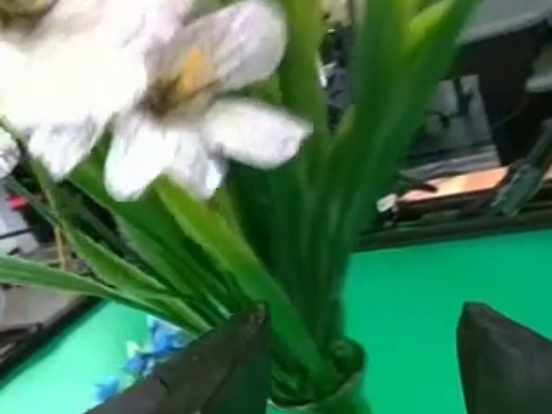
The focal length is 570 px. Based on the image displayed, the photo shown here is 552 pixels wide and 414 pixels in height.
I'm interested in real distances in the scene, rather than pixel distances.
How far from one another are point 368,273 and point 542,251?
15.7 cm

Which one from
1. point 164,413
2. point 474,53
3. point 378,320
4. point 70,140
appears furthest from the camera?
point 474,53

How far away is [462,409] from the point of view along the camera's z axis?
1.052 ft

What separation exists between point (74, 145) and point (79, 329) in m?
0.62

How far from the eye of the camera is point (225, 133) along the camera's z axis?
10.1cm

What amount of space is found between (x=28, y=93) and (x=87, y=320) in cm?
63.4

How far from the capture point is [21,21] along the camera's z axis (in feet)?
0.34

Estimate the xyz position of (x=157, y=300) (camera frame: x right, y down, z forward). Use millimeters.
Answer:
(-28, 22, 135)

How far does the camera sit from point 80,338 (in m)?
0.65

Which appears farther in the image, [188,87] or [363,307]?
[363,307]

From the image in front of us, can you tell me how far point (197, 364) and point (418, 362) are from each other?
13.05 inches

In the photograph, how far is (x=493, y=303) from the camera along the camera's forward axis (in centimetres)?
40.2

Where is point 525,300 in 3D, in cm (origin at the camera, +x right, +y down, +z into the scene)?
(17.9, 6.7, 39.0)

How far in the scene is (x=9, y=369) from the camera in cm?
63.0

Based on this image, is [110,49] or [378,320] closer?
[110,49]

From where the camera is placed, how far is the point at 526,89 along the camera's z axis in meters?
0.70

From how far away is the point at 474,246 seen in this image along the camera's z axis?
493mm

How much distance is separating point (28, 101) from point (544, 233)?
45.4 cm

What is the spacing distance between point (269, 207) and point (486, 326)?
0.167 ft

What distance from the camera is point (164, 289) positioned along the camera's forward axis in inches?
5.26

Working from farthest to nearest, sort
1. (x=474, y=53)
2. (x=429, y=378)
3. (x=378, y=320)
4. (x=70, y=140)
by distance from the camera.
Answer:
1. (x=474, y=53)
2. (x=378, y=320)
3. (x=429, y=378)
4. (x=70, y=140)

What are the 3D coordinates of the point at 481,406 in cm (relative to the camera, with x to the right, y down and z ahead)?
(3.5, 3.4, 9.3)

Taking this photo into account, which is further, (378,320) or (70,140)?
(378,320)
